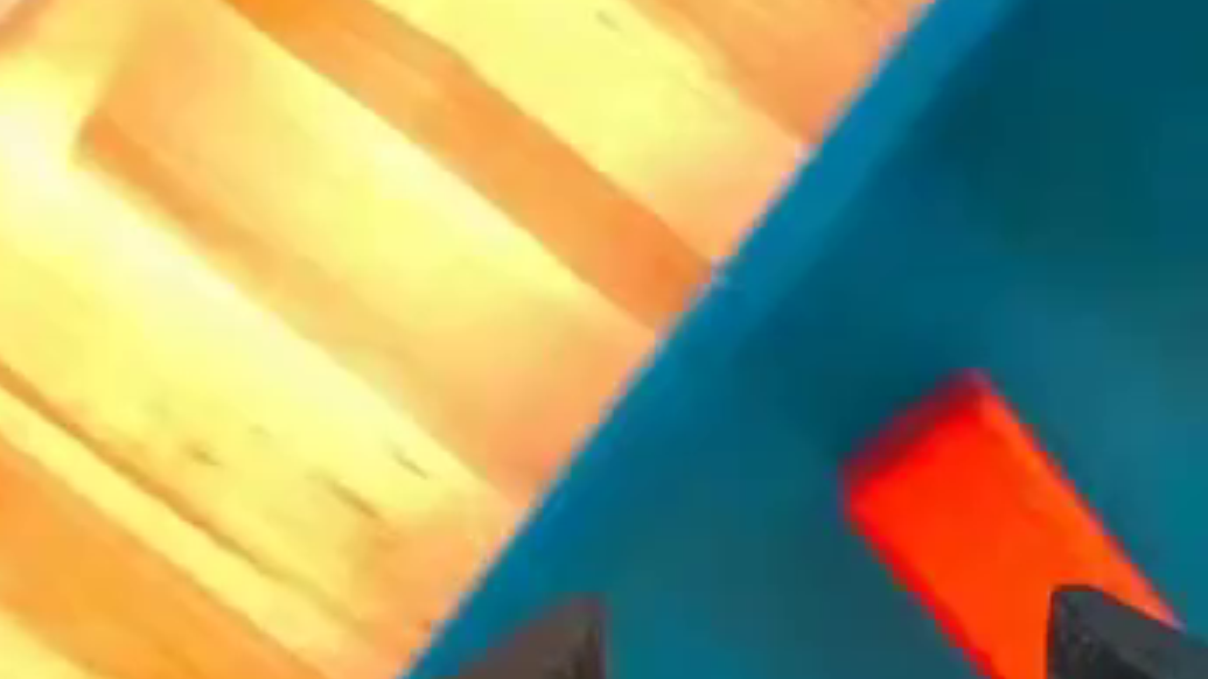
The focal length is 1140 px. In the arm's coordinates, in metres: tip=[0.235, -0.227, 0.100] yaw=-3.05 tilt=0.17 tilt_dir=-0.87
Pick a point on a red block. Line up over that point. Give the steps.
Red block: pixel (985, 537)
Spot straight below the gripper: (847, 417)
Offset right in the picture: about 0.024 m
Offset up in the picture: about -0.013 m
Picture right, in the arm's axes = (cos(yaw), sin(yaw)) = (cos(-3.05), sin(-3.05)) = (-0.996, -0.091)
Picture up, in the arm's axes = (-sin(yaw), cos(yaw)) = (0.091, -0.996)
Move = offset right * picture right + offset up * picture up = 0.024 * (-0.996, -0.091) + (-0.013) * (0.091, -0.996) = (-0.025, 0.011) m
New position = tip + move = (0.235, -0.227) + (-0.025, 0.011) = (0.210, -0.216) m
Distance to move = sqrt((-0.025)^2 + 0.011^2) = 0.027 m
Lined up to begin with (within 0.02 m)? 0.027 >= 0.02, so no
